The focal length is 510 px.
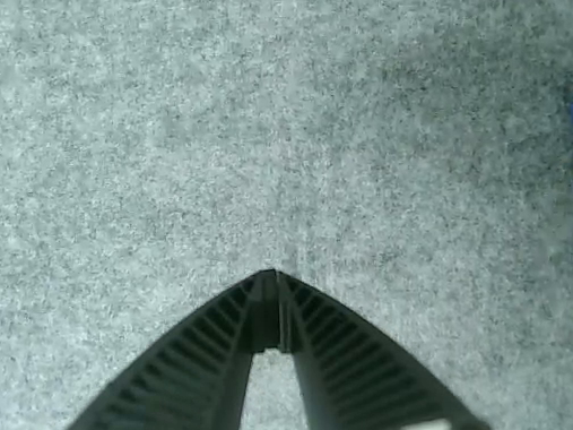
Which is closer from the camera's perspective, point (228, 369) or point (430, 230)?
point (228, 369)

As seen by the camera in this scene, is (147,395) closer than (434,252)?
Yes

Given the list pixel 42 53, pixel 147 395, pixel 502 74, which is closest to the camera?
pixel 147 395

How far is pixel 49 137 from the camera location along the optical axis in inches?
9.69

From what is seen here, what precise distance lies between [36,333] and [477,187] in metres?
0.221

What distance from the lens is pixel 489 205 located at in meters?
0.216

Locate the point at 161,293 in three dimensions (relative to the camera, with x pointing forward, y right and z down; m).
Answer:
(0.246, -0.059, 0.037)

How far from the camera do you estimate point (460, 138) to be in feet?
0.706

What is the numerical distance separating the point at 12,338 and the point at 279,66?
18.8 cm

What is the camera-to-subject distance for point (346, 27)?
217 millimetres

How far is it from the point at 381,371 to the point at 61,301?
20.6 cm

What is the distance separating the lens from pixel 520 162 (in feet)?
0.696

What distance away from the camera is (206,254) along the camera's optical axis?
0.240 meters

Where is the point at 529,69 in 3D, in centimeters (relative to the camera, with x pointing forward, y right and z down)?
(20.7, 10.1, -6.0)

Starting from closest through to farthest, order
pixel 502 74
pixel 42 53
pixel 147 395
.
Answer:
pixel 147 395, pixel 502 74, pixel 42 53

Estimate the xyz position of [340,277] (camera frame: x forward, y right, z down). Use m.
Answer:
(0.231, 0.025, 0.028)

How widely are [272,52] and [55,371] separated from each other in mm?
188

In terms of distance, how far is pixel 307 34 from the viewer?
220 millimetres

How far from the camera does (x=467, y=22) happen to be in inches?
8.25

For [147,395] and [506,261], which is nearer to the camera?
[147,395]

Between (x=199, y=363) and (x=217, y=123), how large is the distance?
15.1cm

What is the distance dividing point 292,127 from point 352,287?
0.253 feet

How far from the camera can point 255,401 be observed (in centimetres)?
24.5
